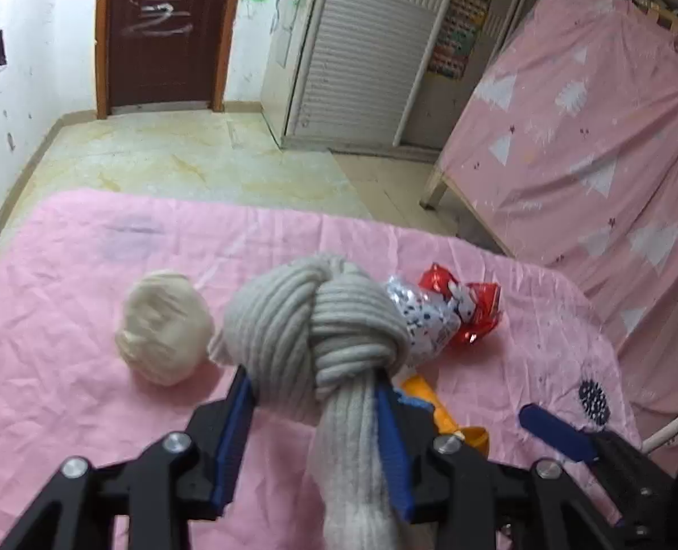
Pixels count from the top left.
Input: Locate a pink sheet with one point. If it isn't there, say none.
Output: (78, 419)
